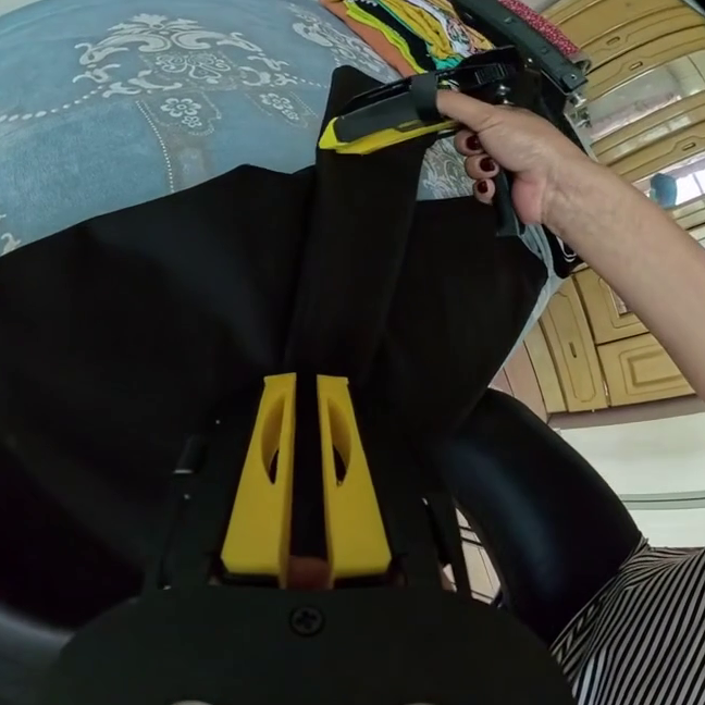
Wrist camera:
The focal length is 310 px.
am i right that the spot at (119,174) is further from camera than the spot at (557,396)
no
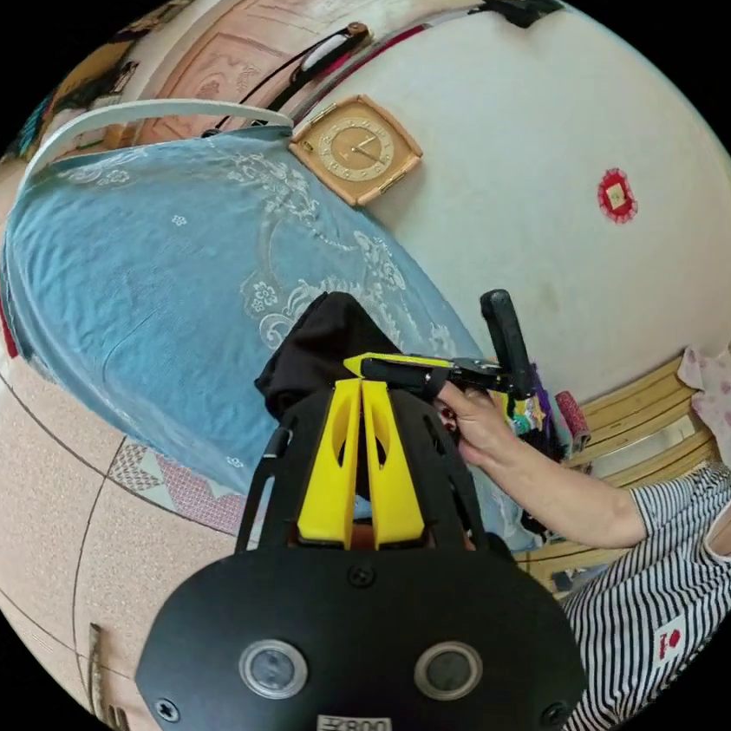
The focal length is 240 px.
am i right that the spot at (544,372) is further from camera than the spot at (428,191)
yes
